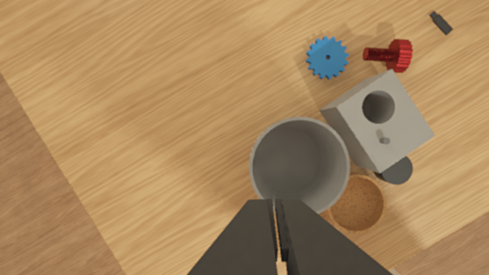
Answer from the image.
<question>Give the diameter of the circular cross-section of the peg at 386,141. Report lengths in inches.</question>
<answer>0.3</answer>
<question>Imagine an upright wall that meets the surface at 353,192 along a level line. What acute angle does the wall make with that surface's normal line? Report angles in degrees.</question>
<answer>0</answer>
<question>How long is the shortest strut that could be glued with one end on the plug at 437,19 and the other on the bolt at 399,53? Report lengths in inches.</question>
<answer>2.0</answer>
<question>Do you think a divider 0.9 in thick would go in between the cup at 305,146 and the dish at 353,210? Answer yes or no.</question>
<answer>No.</answer>
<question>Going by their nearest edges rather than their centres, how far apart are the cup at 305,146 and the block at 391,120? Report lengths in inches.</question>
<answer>0.7</answer>
